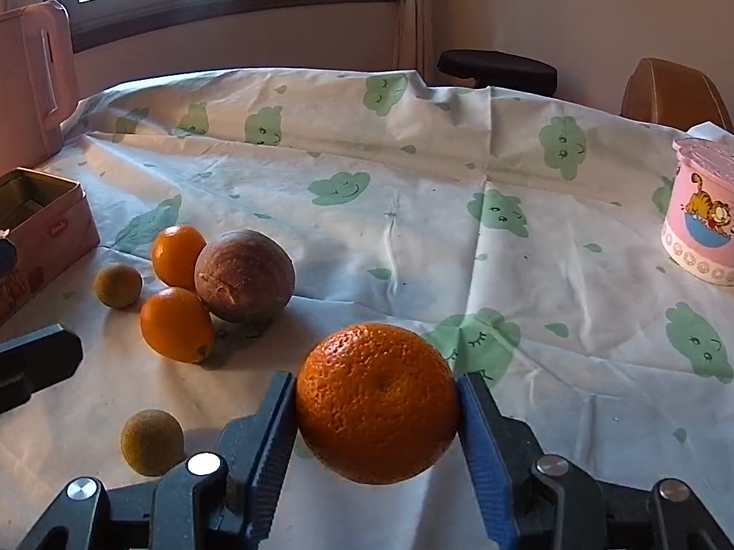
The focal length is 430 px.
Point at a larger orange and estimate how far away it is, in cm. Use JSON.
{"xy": [375, 389], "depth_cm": 10.2}
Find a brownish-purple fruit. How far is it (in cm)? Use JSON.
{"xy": [244, 273], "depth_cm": 18.3}
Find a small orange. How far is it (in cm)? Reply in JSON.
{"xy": [174, 321], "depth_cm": 17.7}
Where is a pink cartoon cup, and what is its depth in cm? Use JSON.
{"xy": [726, 198], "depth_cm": 21.0}
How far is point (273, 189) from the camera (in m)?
0.329
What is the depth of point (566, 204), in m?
0.319
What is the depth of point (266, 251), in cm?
19.3
